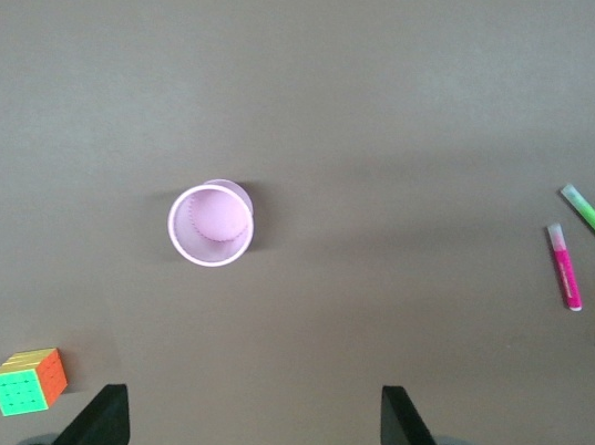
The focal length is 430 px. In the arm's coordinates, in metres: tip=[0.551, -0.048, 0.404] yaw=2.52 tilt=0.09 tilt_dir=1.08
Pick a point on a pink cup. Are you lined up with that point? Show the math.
Pink cup: pixel (211, 224)
Spot straight below the gripper: (270, 241)
Gap right in the image ≈ -0.077 m
Gap up in the image ≈ 0.026 m
Image right, in the arm's axes = (cos(yaw), sin(yaw)) = (cos(2.52), sin(2.52)) = (-0.813, 0.582)
Image up, in the arm's axes = (-sin(yaw), cos(yaw)) = (-0.582, -0.813)
Move = gap right * image right + gap up * image up = -0.077 * (-0.813, 0.582) + 0.026 * (-0.582, -0.813) = (0.047, -0.066) m
Goal = tip + move = (0.551, -0.048) + (0.047, -0.066) = (0.598, -0.114) m
Length of the move = sqrt(0.047^2 + (-0.066)^2) = 0.081 m
Lined up (within 0.02 m)? 0.081 >= 0.02, so no
